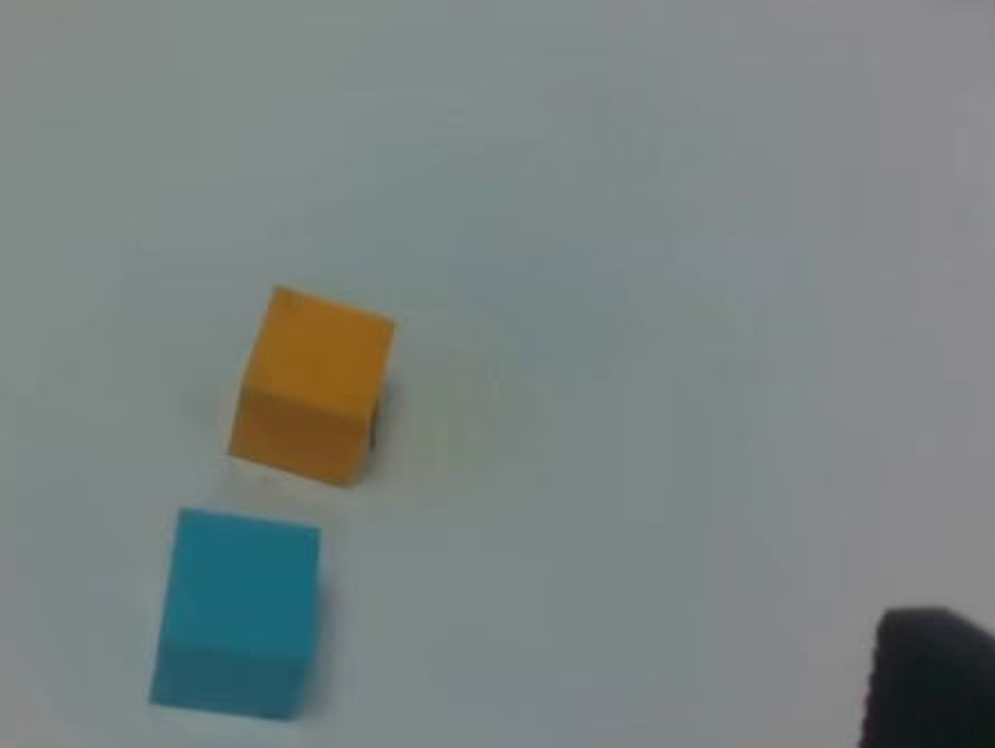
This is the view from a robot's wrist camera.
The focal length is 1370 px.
Which way should the orange cube at (311, 390) be pushed to move it toward the nearest side edge of the photo, right or left?

left

To crop the orange cube at (311, 390) out of the photo while keeping the blue cube at (241, 609), which edge should you trim from: bottom or top?

top

